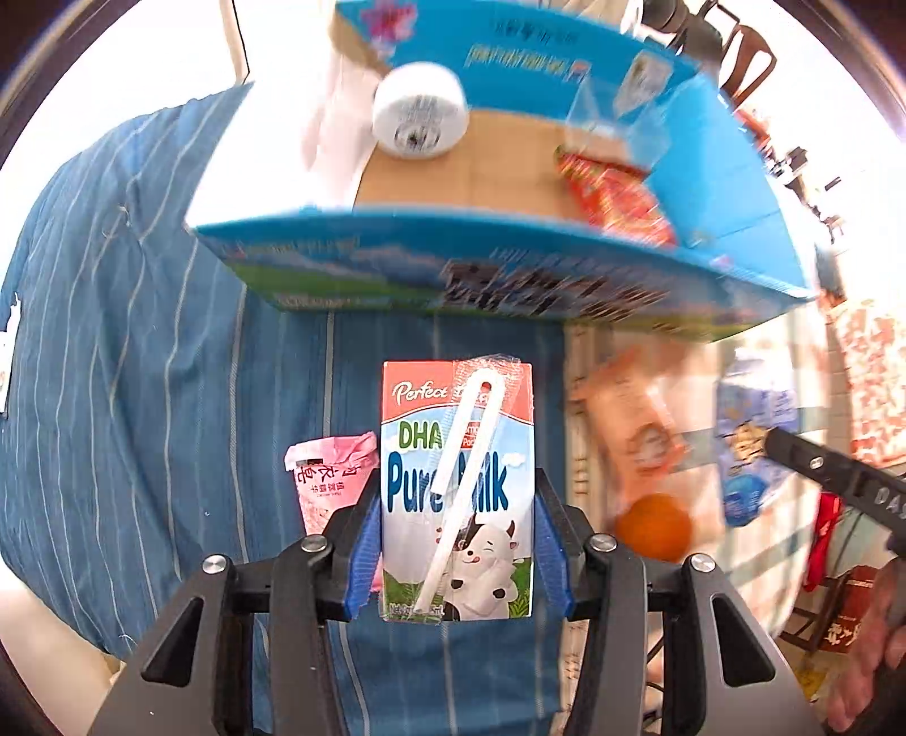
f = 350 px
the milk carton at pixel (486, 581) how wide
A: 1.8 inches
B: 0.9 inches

A: 1.8 inches

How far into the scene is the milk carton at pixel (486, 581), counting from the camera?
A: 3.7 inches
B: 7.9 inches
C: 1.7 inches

A: 3.7 inches

